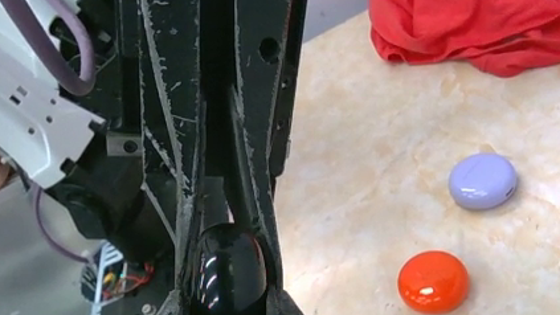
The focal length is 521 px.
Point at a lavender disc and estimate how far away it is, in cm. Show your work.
Position in the image: (482, 180)
Edge pixels: (452, 197), (512, 166)
Size in pixels = sqrt((512 - 452)**2 + (197 - 166)**2) = 68 px
Physical size ~ 4.9 cm
Distance from the camera = focal length * physical size / size in pixels = 521 * 4.9 / 68 = 37.5 cm
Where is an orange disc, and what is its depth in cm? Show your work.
Position in the image: (432, 281)
Edge pixels: (397, 282), (469, 282)
Size in pixels = 469 - 397 = 72 px
Physical size ~ 4.8 cm
Distance from the camera = focal length * physical size / size in pixels = 521 * 4.8 / 72 = 34.7 cm
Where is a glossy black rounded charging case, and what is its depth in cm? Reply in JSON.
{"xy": [228, 286], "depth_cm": 13.1}
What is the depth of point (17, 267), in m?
0.677
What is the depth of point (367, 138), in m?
0.517
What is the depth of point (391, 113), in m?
0.522
